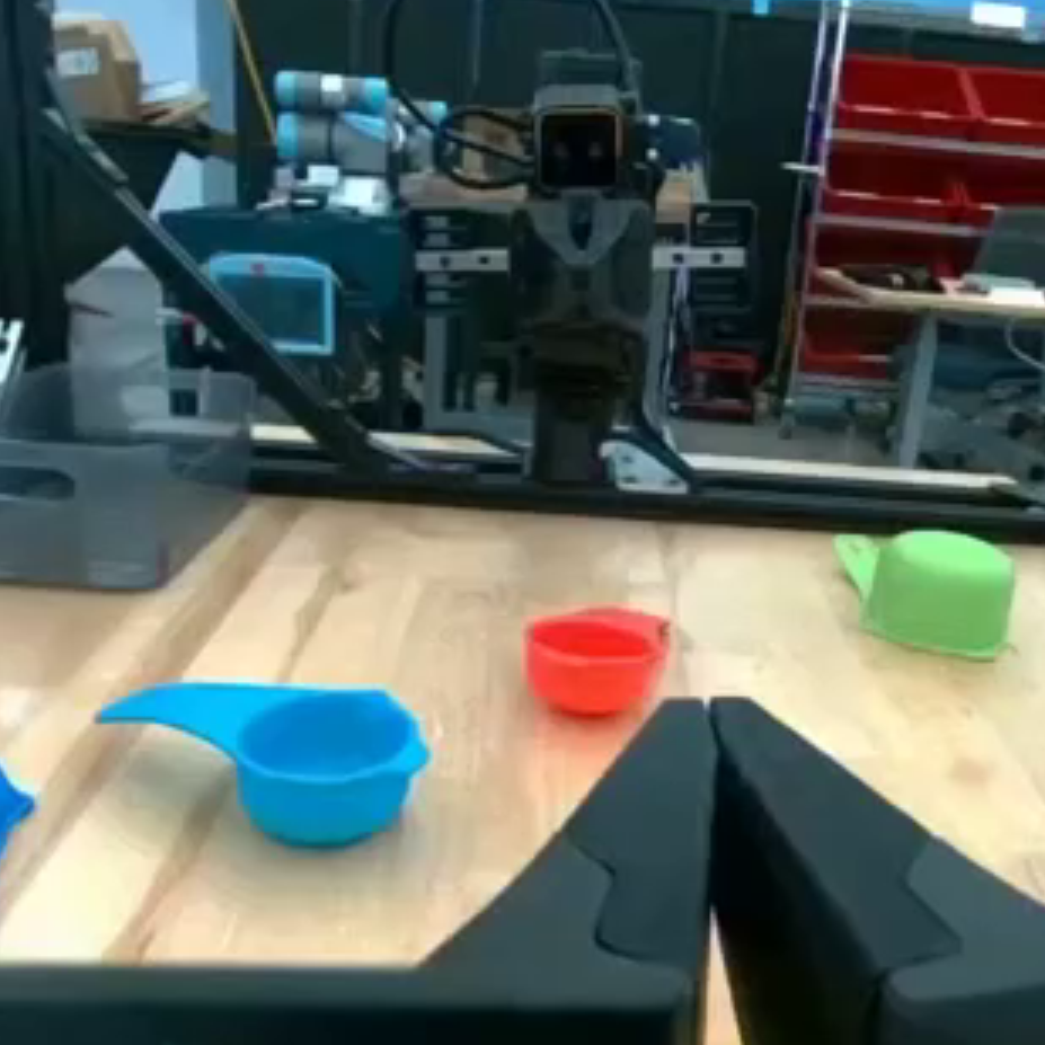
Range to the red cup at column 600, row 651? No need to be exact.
Looks like 50 cm.
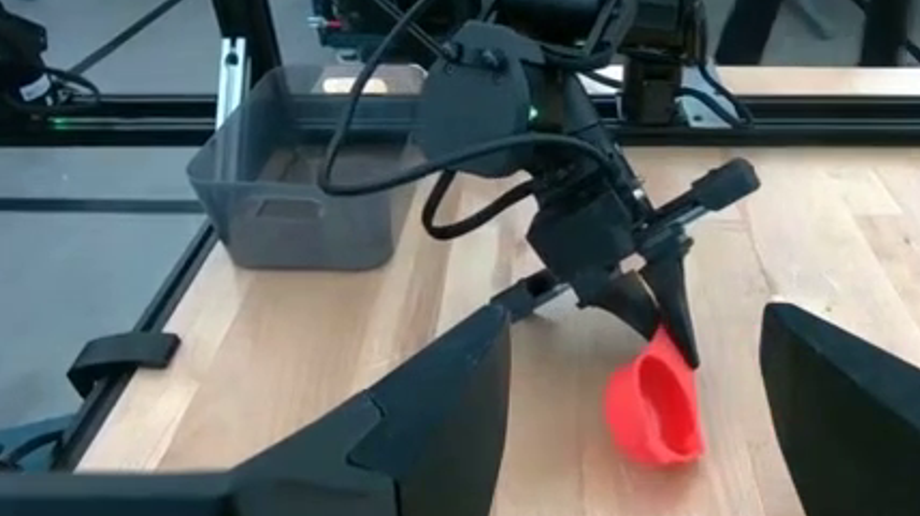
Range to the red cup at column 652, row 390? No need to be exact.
Looks like 39 cm.
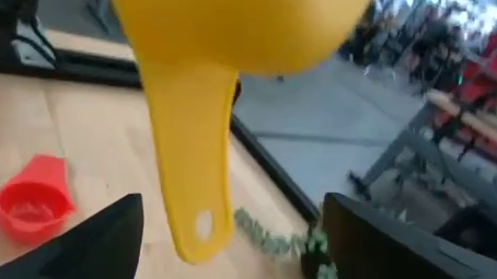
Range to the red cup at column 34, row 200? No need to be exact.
Looks like 31 cm.
